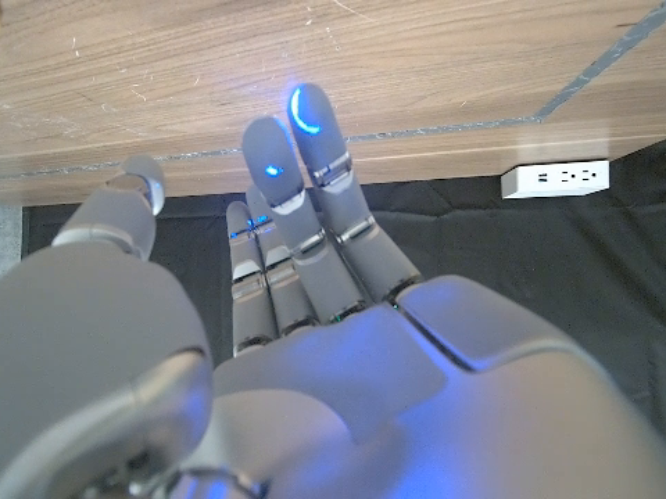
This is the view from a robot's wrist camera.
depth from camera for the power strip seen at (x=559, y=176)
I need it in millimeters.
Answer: 597
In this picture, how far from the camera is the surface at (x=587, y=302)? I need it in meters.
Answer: 0.633
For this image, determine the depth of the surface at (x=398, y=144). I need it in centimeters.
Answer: 47.9
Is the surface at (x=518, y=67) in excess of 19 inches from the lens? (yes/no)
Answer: No.
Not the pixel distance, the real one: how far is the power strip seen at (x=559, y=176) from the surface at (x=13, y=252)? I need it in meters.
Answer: 1.378
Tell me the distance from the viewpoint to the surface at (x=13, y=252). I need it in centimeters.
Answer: 82.0
